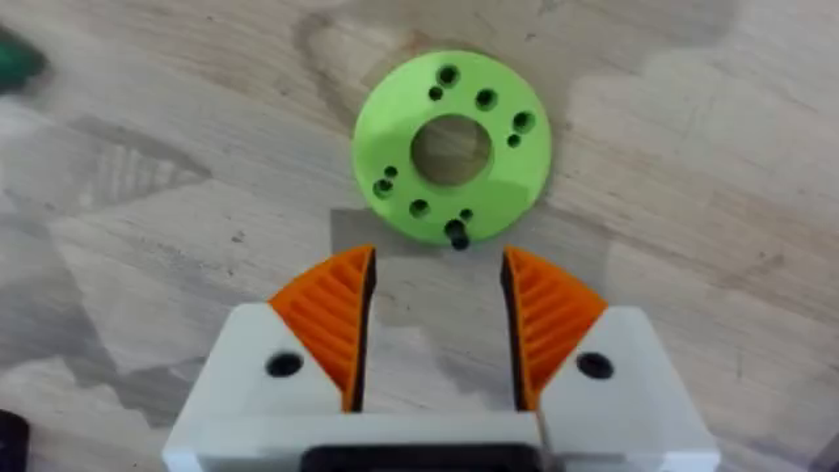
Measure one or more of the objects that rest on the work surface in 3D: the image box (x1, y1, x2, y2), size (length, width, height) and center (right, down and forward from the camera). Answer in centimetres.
green disc with holes: [353, 51, 552, 249]; [8.6, 8.4, 2.1]; [1.5, -4.0, 22.1] cm

